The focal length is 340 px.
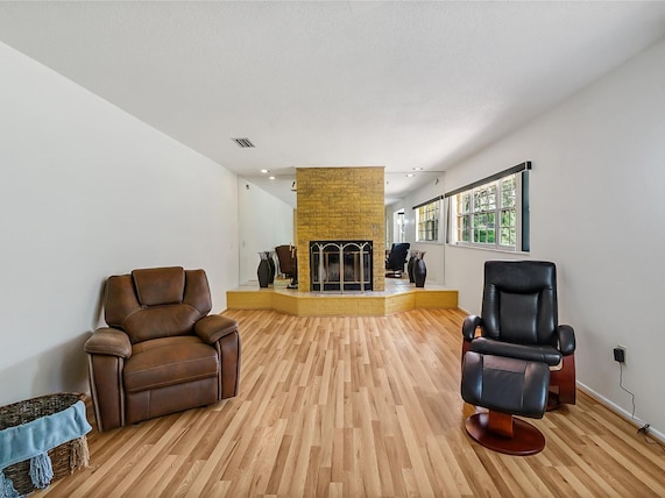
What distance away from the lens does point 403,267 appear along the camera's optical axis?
8572 mm

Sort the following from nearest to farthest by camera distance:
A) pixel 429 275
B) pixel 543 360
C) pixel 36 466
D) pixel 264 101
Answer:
1. pixel 36 466
2. pixel 543 360
3. pixel 264 101
4. pixel 429 275

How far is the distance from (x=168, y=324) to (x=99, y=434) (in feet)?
2.86

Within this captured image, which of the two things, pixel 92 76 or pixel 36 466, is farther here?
pixel 92 76

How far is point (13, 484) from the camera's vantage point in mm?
1726

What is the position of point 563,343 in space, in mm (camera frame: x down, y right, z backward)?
(668, 1629, -2317)

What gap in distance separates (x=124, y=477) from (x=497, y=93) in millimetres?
3698

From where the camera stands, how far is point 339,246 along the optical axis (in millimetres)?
5875

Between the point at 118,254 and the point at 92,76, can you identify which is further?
the point at 118,254

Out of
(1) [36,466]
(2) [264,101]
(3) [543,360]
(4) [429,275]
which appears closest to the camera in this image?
(1) [36,466]

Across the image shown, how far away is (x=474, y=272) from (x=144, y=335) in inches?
170

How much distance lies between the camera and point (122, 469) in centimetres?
193

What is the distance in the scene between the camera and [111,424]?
7.46 ft

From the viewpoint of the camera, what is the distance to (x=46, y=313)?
7.92ft

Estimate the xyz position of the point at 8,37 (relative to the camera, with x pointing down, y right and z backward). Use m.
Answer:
(-1.26, -1.92, -2.09)

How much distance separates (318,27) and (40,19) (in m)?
1.52

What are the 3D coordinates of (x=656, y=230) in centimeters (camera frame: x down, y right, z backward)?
(-11, 204, -204)

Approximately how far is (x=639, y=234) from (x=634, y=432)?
4.23ft

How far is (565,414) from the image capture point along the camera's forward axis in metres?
2.36

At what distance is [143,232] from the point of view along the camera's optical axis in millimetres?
3508

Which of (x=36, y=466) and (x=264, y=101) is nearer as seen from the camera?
(x=36, y=466)

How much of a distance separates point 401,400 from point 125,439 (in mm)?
1907

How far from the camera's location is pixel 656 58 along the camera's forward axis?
80.2 inches
